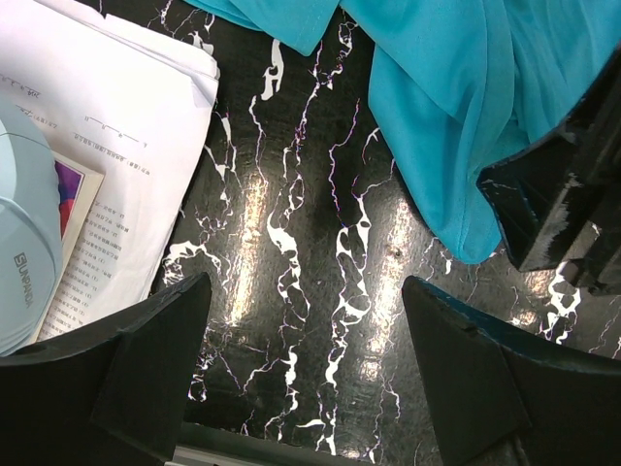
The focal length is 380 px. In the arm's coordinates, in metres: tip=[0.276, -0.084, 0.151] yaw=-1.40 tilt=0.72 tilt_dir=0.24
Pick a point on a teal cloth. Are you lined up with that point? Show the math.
Teal cloth: at (475, 78)
Spot straight below the gripper: (320, 235)
Error right in the image ≈ 0.101 m
Error up in the image ≈ 0.108 m
Image right, in the arm's axes = (cos(yaw), sin(yaw)) = (cos(-1.40), sin(-1.40)) = (0.170, -0.985)
Image up, in the arm's axes = (-sin(yaw), cos(yaw)) = (0.985, 0.170)
Move = error right × image right + error up × image up = 0.101 × (0.170, -0.985) + 0.108 × (0.985, 0.170) = (0.124, -0.081) m
Target = tip + move = (0.276, -0.084) + (0.124, -0.081) = (0.400, -0.165) m
Distance to move = √(0.124² + (-0.081)²) = 0.148 m
Lined up (within 0.02 m)? 0.148 ≥ 0.02, so no
